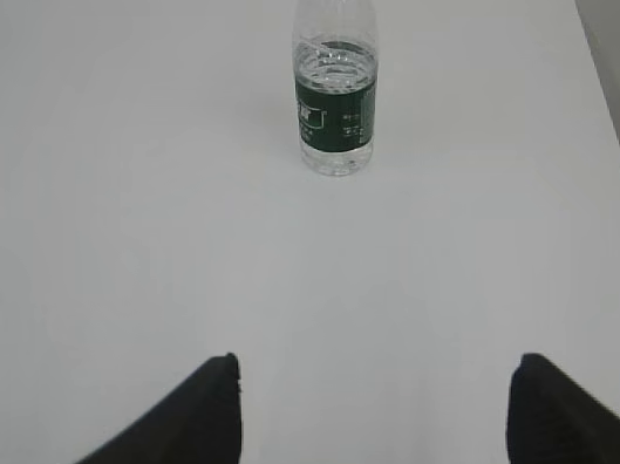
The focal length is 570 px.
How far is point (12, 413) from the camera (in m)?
0.33
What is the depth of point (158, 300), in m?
0.38
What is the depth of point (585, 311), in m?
0.40
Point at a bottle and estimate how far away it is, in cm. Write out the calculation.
Location: (335, 94)
Edge pixels: (294, 84), (376, 84)
Size in pixels = 376 − 294 = 82 px
Physical size ≈ 5.8 cm
Distance from the camera = focal length × physical size / size in pixels = 570 × 5.8 / 82 = 40.3 cm
